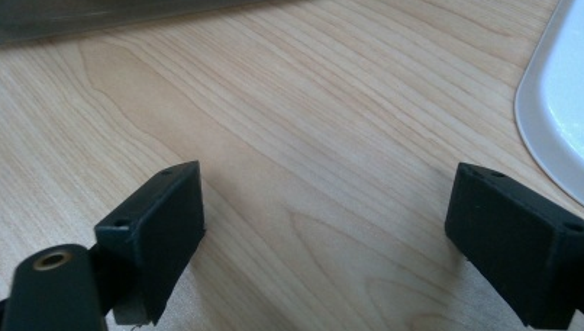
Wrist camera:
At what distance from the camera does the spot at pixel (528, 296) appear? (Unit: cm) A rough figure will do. The camera is 6cm from the spot at pixel (528, 296).
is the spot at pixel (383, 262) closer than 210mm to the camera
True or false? true
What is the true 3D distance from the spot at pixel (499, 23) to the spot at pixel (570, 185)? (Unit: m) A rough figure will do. Around 0.08m, point to point.
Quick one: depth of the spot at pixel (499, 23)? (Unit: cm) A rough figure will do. Approximately 15cm.
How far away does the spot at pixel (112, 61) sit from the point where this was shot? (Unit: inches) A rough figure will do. 5in or so.
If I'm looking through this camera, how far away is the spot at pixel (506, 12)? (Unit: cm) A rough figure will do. It's about 15cm away.
